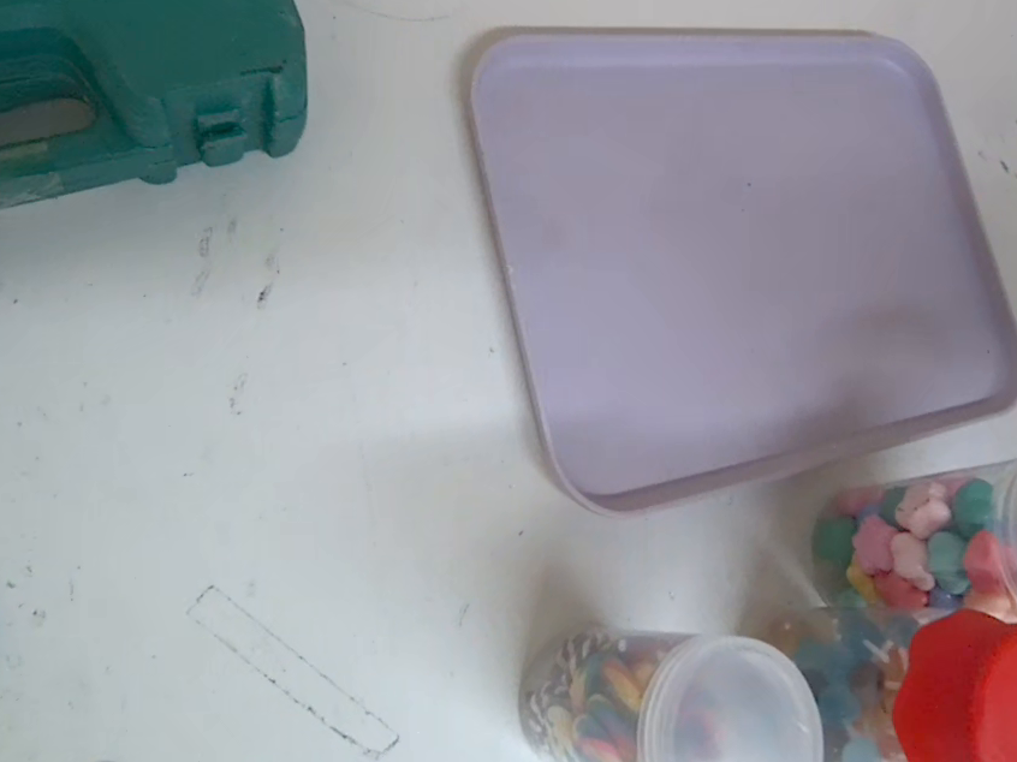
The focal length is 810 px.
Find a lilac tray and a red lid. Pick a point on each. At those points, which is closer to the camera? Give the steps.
Lilac tray: pixel (745, 250), depth ≈ 42.1 cm
Red lid: pixel (1001, 701), depth ≈ 25.4 cm
Comparison: 25.4 < 42.1
Closer to the camera: red lid
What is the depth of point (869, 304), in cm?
44.4
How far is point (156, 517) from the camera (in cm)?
29.4
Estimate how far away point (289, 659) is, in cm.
29.9
